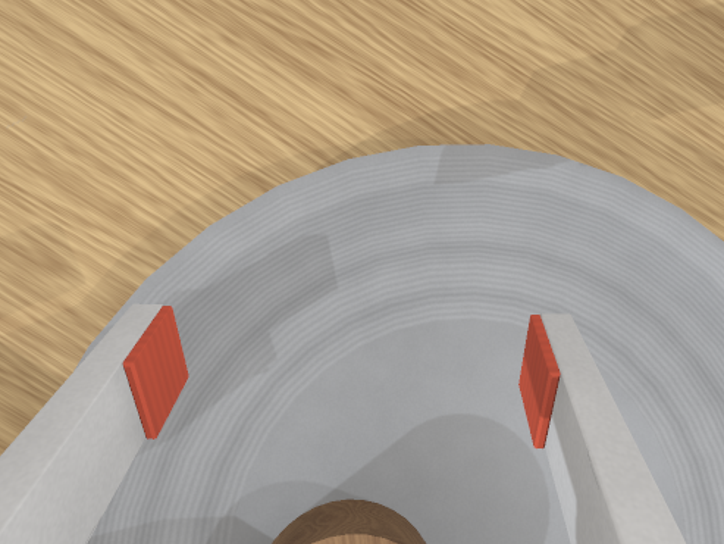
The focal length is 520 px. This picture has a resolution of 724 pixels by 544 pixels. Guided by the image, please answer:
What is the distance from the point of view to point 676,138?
0.624 ft

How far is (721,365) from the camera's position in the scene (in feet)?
0.555

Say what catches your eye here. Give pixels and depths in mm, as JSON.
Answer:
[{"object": "plate", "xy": [422, 413], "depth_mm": 174}]

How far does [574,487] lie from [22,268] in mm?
175

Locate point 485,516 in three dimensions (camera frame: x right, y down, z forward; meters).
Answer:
(0.041, 0.079, 0.172)

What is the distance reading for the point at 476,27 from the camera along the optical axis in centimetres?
19.0

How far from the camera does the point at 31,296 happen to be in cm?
17.6

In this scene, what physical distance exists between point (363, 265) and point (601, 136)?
104 mm

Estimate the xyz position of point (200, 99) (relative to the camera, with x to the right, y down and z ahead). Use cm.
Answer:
(-5.5, -6.0, 18.3)

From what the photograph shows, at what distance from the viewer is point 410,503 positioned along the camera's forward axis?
172 mm

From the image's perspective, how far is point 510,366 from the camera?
17.7cm

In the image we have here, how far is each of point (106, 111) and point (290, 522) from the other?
0.147 metres

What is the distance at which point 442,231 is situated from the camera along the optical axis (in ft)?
0.554

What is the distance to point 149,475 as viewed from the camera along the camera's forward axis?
161 mm
